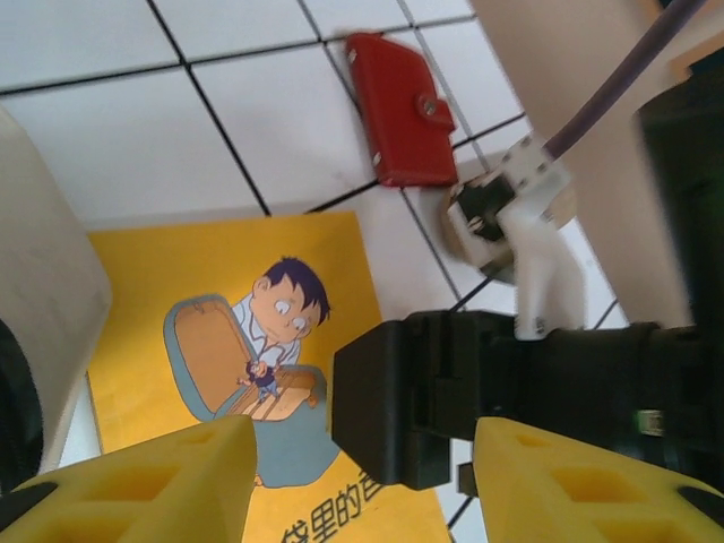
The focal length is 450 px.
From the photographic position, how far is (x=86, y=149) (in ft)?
0.657

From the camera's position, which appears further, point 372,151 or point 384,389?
point 372,151

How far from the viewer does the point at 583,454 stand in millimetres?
74

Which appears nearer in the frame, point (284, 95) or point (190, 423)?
point (190, 423)

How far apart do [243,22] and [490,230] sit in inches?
7.77

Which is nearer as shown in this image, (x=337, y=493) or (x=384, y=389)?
(x=384, y=389)

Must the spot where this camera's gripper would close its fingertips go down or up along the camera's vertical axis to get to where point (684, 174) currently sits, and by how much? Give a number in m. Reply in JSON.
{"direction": "up", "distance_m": 0.055}

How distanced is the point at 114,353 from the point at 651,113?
0.196 m

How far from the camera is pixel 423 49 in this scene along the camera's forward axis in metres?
0.356

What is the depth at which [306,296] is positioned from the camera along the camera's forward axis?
0.755 ft

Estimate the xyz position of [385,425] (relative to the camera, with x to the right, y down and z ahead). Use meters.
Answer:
(0.009, 0.056, 0.163)

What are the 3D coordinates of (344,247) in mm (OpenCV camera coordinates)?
(-9, -15, 252)

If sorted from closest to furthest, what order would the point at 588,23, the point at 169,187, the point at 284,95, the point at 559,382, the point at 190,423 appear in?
1. the point at 559,382
2. the point at 190,423
3. the point at 169,187
4. the point at 284,95
5. the point at 588,23

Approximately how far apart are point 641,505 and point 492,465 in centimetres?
2.7

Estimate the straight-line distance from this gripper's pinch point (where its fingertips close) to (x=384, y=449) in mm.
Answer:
75

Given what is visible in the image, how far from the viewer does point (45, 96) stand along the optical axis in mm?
196

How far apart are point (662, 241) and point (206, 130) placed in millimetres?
418

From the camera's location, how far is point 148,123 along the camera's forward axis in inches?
8.61

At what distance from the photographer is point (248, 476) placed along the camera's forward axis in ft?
0.297

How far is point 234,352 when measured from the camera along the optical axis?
0.670 feet

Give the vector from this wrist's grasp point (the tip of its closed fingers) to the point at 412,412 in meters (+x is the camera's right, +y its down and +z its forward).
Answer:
(0.018, 0.017, 0.071)

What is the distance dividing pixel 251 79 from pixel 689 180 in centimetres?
23.1

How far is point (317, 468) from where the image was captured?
0.213m

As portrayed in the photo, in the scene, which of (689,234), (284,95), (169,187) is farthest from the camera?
(284,95)

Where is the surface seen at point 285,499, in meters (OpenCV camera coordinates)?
(-0.034, 0.102, 0.201)

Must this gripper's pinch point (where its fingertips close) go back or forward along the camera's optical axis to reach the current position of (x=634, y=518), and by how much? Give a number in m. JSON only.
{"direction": "back", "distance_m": 0.036}

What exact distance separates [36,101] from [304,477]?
0.207 meters
